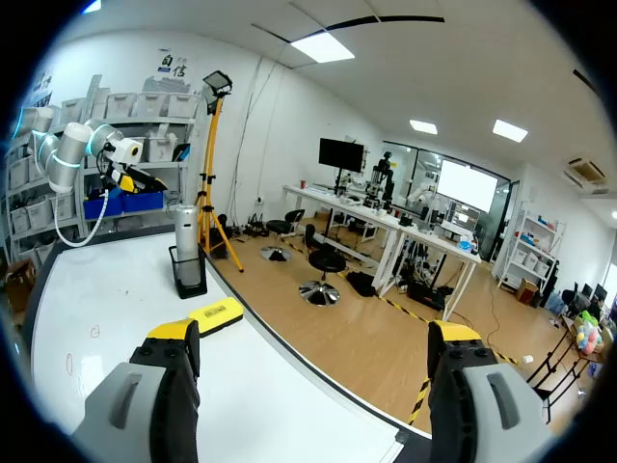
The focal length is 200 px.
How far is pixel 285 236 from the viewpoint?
2.934 metres

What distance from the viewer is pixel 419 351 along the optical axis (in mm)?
1231

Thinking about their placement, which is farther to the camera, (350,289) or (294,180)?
(294,180)

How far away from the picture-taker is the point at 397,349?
125.5cm

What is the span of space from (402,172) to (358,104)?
2.452 m

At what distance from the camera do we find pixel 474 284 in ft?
8.142

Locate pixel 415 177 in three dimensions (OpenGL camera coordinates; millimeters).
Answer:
(2870, 1656, -5022)

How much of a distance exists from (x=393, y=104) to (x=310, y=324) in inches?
154.38

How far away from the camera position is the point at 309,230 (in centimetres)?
167.9

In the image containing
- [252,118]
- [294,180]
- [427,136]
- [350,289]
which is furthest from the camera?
[427,136]

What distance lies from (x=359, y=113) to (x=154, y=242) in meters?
4.843

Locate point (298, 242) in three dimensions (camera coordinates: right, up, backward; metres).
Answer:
(-0.211, -0.090, -2.820)

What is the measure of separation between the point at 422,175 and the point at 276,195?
4137 mm

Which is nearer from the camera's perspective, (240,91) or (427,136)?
(240,91)

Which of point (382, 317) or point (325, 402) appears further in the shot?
point (382, 317)

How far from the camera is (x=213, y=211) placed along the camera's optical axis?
174.7cm

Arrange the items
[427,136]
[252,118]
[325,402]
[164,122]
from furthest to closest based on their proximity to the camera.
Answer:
[427,136] > [252,118] > [164,122] > [325,402]

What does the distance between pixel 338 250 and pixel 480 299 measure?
225.6 centimetres

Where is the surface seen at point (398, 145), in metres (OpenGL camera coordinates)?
(2.453, 2.622, -5.088)

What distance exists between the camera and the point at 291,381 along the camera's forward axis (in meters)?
0.262

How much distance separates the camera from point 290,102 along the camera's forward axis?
2.722 meters

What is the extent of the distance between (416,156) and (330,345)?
17.765ft

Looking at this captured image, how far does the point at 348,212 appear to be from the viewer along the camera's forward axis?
1.955 m
